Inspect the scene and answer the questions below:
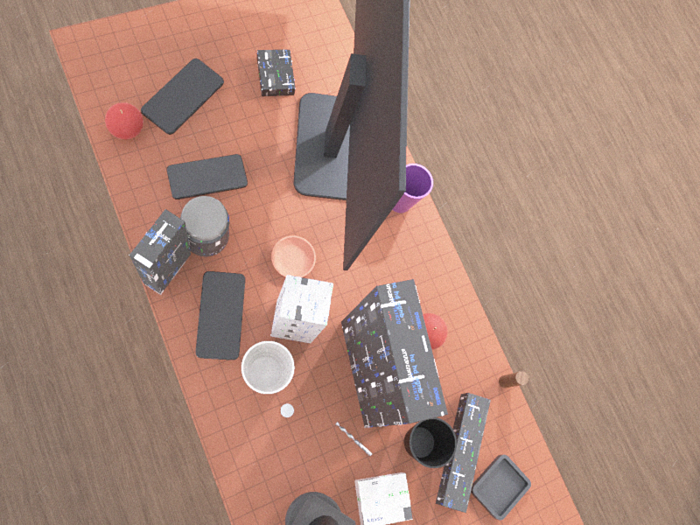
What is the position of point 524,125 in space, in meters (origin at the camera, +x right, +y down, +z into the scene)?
(0.572, -0.449, 2.105)

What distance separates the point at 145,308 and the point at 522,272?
110.7cm

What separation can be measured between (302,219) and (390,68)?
45.1 centimetres

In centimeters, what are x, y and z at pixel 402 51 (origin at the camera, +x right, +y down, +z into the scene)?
(6.3, -25.3, 76.9)

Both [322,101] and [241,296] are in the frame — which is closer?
[241,296]

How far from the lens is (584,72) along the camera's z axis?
2.21 metres

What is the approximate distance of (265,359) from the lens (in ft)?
3.73

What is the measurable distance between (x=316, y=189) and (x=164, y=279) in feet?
1.09

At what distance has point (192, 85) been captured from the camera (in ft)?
4.08

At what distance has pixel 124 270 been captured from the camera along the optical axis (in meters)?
1.74

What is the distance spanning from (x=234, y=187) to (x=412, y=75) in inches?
42.14

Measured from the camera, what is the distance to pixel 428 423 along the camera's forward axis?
1.12 meters

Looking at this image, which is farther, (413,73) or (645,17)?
(645,17)

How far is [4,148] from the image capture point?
5.802 ft

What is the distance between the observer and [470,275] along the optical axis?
192.9 centimetres

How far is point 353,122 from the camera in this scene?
109.9cm
